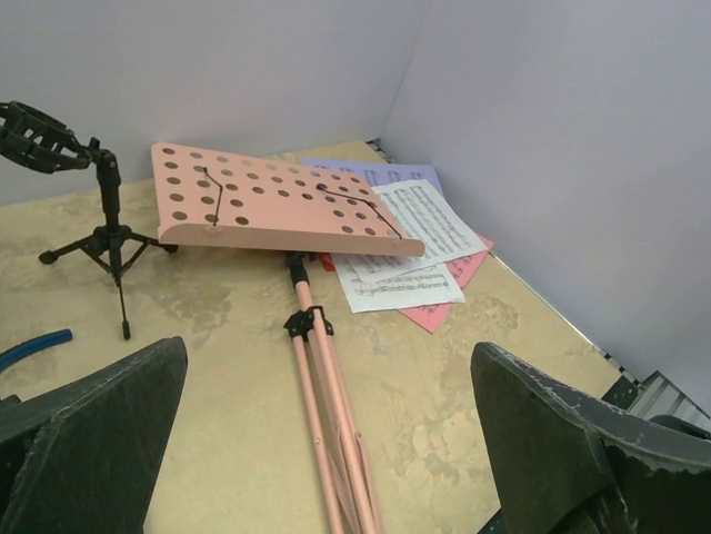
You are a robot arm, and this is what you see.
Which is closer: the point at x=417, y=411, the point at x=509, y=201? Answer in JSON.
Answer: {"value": "point at x=417, y=411"}
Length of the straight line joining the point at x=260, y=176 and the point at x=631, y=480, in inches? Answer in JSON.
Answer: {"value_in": 30.8}
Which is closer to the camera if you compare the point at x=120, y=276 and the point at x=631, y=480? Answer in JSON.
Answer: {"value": "point at x=631, y=480"}
